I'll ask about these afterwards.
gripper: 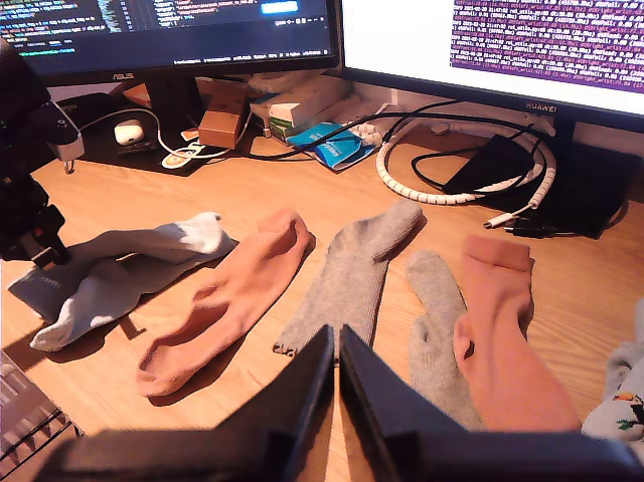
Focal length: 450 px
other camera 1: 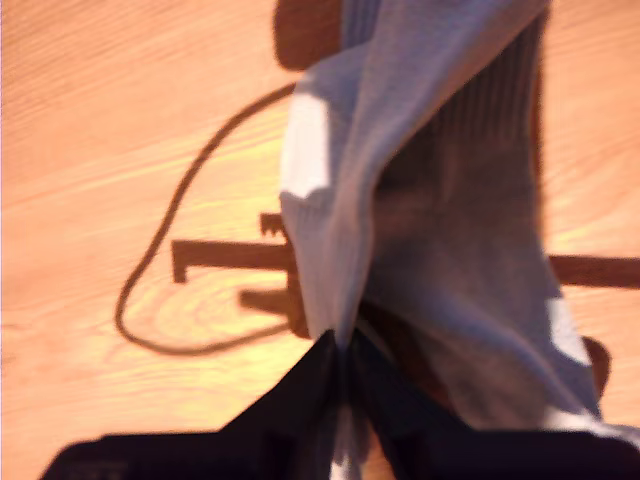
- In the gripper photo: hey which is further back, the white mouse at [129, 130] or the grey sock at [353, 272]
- the white mouse
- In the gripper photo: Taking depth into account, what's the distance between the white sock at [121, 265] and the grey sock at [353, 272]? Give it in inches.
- 10.3 inches
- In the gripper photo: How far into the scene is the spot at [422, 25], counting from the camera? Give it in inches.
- 20.4 inches
